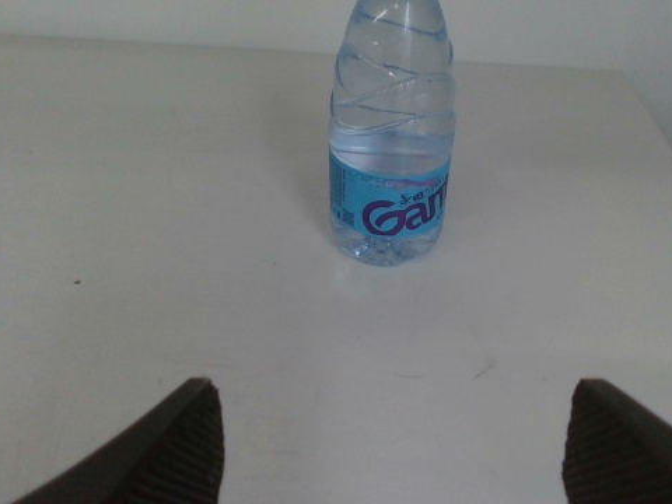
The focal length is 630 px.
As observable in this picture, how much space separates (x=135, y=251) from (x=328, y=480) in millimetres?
183

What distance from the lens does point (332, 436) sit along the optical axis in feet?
0.876

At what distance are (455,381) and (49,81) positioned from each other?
437 mm

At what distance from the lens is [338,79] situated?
0.308 m

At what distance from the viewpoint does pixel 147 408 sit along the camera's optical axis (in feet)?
0.916

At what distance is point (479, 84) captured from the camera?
558 mm

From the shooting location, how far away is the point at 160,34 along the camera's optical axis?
624 millimetres

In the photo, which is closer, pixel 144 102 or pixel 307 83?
pixel 144 102

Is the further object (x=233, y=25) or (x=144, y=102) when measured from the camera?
(x=233, y=25)

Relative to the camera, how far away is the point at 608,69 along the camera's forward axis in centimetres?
58.8

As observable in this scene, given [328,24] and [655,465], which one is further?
[328,24]

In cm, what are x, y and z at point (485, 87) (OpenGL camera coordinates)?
(13.1, 14.5, -55.3)

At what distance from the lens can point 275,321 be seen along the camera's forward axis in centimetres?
32.1

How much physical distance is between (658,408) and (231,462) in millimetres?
187

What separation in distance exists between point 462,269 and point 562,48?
0.331 m

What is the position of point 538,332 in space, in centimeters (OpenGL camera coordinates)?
(10.2, -4.1, -31.5)

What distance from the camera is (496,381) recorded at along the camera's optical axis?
29.0 centimetres
